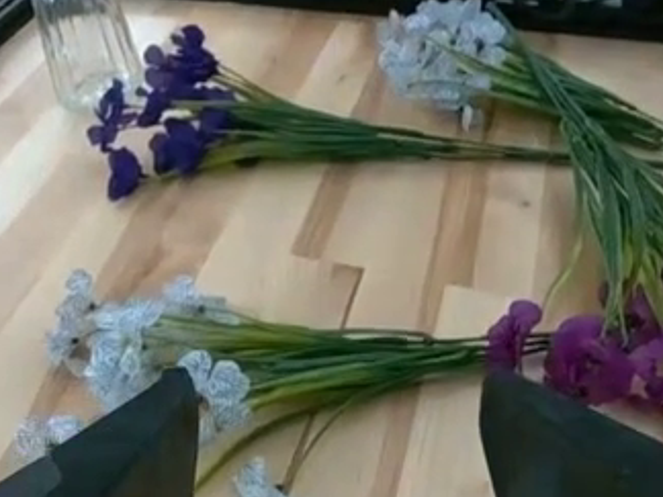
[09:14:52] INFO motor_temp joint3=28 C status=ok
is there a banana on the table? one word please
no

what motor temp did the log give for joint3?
28 C

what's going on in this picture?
several bunches of artificial-looking flowers with green stems are lying on a wooden table, with a clear glass near the top left and two dark gripper fingers at the bottom.

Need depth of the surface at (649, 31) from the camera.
~52.4 cm

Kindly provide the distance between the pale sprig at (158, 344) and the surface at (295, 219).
~13.4 cm

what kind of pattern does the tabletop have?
it has wood grain in strips of lighter and darker brown.

